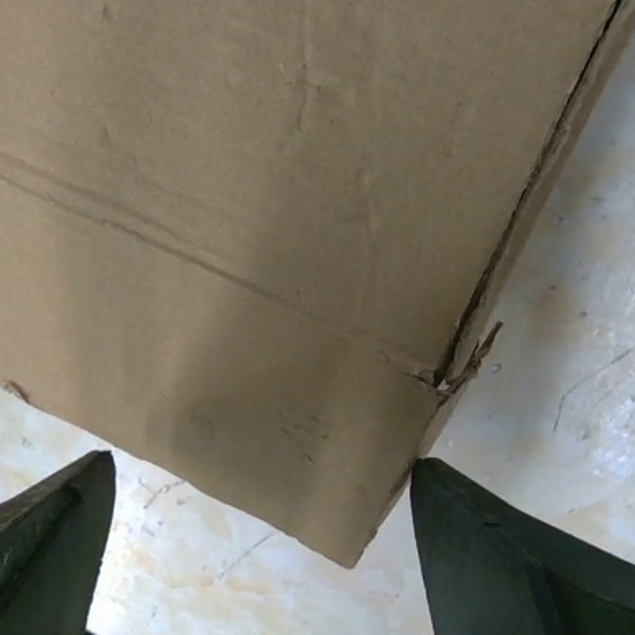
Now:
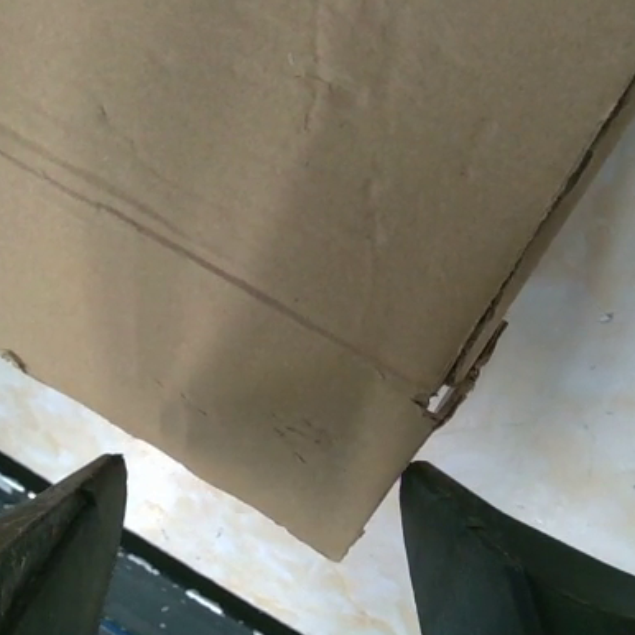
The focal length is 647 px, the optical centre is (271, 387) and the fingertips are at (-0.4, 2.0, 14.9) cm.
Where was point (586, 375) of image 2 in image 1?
[485, 425]
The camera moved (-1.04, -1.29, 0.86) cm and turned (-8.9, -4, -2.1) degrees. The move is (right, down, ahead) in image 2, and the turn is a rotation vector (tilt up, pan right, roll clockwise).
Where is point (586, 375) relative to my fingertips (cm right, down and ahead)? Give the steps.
Same point in image 1: (485, 425)
Lens distortion: small
With the camera's turn undone = (485, 425) rotated by (8.9, 4, 2.1) degrees = (537, 333)
Disparity in x = 537 - 586 = -49 px
Pixels from centre = 537 - 271 = 266 px
Depth = (focal length · move right - pixels from centre · move ahead) / disparity = (647 · (-1.04) - 266 · 0.86) / (-49) = (-672.88 - 228.76) / (-49) = -901.64 / (-49) = 18.4 cm
Right of the camera = (x - centre x) · depth / focal length = (586 - 271) · 18.4 / 647 = 9.0 cm
Down from the camera = (y - centre y) · depth / focal length = (375 - 387) · 18.4 / 647 = -0.3 cm
Offset = (right, down, depth) - fingertips = (9.0, -0.3, 18.4) - (-0.4, 2.0, 14.9) = (9.4, -2.3, 3.5) cm
Between the fingers? no
